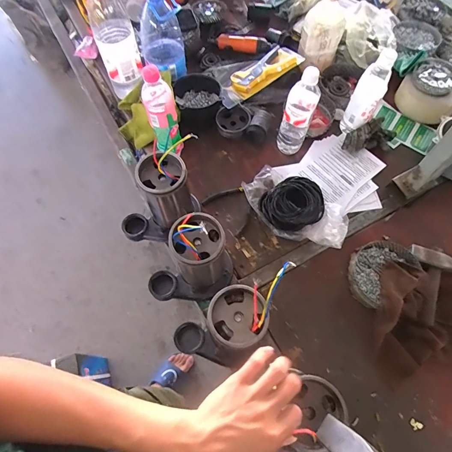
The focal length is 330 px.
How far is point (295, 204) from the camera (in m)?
0.687
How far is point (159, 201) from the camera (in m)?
0.595
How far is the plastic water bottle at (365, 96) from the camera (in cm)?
75.3
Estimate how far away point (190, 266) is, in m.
0.555
